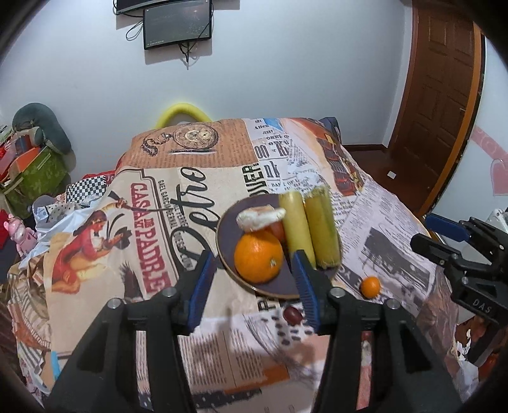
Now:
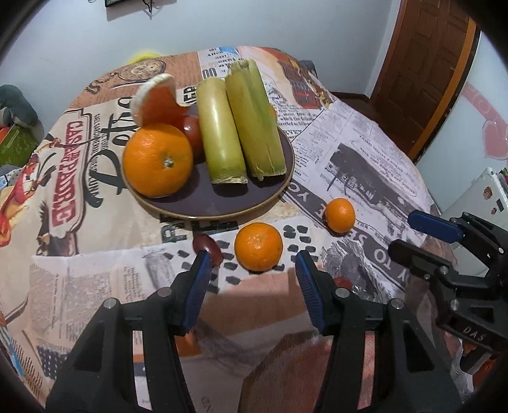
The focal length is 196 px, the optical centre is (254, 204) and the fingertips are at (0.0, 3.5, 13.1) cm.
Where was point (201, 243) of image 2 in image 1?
[290, 312]
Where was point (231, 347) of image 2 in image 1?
[309, 372]
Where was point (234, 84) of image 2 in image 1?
[314, 206]
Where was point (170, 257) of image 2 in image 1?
[266, 321]
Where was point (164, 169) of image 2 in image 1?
[271, 268]
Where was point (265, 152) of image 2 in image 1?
[328, 251]
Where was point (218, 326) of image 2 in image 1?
[301, 360]
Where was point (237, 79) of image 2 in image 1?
[316, 203]
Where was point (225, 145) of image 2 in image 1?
[305, 248]
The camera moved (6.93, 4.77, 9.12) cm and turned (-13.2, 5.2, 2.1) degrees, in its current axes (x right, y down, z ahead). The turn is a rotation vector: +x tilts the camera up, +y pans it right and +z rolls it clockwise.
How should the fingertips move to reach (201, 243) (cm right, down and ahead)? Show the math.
Same point in image 1: (290, 312)
Lens distortion: too large to triangulate
Depth by eye ≈ 14.7 cm
Right of the camera ≈ -4.2 cm
Down from the camera ≈ 3.0 cm
From the fingertips = (right, down, depth) - fingertips = (-4.2, 3.0, 14.7) - (0.0, 3.5, 13.1) = (-4.2, -0.5, 1.6) cm
Between the fingers? no
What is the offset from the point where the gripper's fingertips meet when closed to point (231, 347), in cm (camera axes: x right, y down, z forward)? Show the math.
Same point in image 1: (309, 372)
Lens distortion: too large to triangulate
Depth by eye ≈ 11.3 cm
Right of the camera ≈ -1.7 cm
Down from the camera ≈ 10.3 cm
From the fingertips = (right, down, depth) - fingertips = (-1.7, 10.3, 11.3) - (0.0, 3.5, 13.1) = (-1.7, 6.8, -1.8) cm
Between the fingers? no
